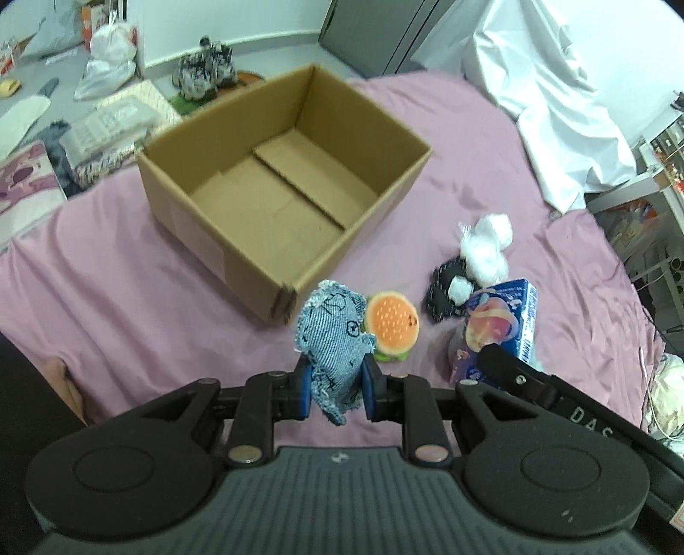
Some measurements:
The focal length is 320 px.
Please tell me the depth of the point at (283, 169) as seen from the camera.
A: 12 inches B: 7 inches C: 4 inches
A
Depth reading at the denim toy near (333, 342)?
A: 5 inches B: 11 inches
A
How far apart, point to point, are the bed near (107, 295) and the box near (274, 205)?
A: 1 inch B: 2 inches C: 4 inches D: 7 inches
D
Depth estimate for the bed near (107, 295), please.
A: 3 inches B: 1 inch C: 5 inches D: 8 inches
D
